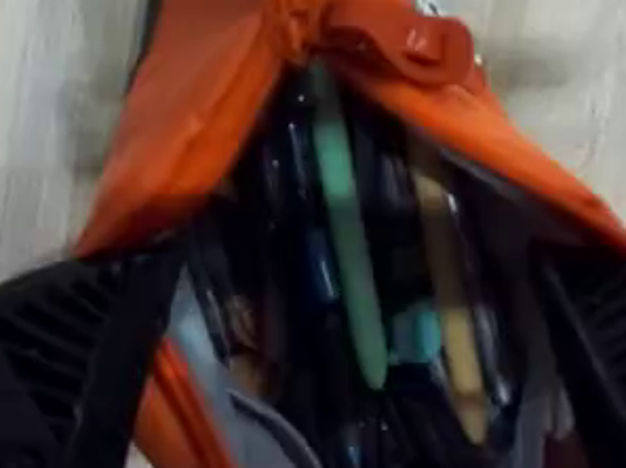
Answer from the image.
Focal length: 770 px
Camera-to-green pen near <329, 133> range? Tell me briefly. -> Roughly 16.2cm from the viewpoint.
